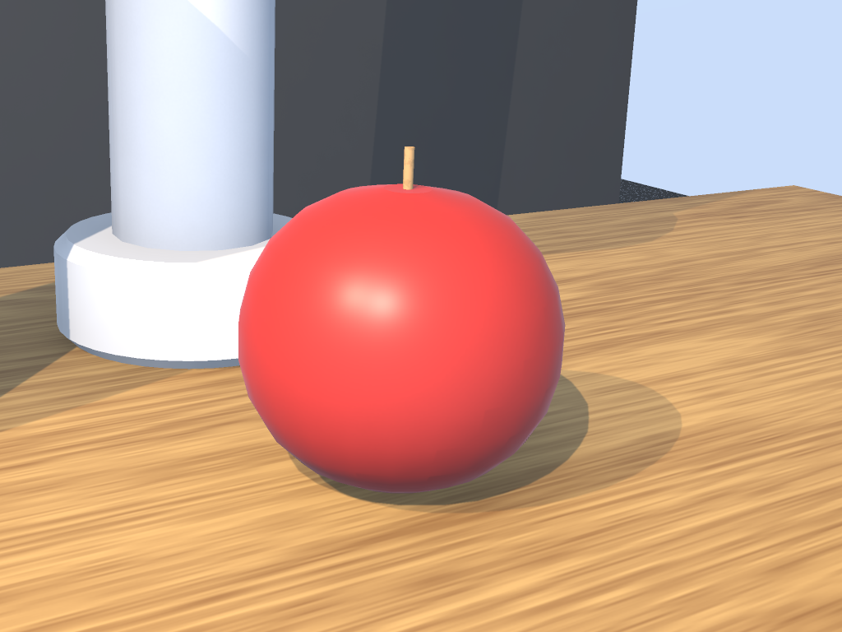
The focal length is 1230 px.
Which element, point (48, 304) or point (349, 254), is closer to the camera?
point (349, 254)

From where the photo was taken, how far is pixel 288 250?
28.8 centimetres

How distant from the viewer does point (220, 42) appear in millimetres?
382

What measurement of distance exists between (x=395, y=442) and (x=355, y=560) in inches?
1.10

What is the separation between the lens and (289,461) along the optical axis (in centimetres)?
32.7

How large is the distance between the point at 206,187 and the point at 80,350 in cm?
7.0

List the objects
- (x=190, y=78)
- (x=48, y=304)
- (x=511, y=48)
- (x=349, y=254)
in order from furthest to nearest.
(x=511, y=48) > (x=48, y=304) > (x=190, y=78) > (x=349, y=254)

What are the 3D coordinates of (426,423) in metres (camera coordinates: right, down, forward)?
(0.001, 0.024, 0.276)

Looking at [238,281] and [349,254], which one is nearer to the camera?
[349,254]

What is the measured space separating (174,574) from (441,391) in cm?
7.0

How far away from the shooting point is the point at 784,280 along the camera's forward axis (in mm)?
537

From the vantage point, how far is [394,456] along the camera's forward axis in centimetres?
28.1

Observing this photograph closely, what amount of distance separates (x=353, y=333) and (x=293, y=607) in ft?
0.198

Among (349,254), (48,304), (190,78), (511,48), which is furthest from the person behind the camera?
(511,48)

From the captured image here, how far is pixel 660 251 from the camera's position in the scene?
0.579m

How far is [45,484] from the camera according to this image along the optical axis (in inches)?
12.09

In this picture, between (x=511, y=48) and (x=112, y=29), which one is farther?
(x=511, y=48)

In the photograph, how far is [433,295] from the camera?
27.3 centimetres

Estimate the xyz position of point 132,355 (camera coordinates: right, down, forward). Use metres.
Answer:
(-0.091, 0.013, 0.389)

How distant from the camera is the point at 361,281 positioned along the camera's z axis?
0.273 metres

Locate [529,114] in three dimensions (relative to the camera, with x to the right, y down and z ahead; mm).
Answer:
(75, -139, 847)

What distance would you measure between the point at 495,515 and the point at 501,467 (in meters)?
0.029

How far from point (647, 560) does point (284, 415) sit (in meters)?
0.090
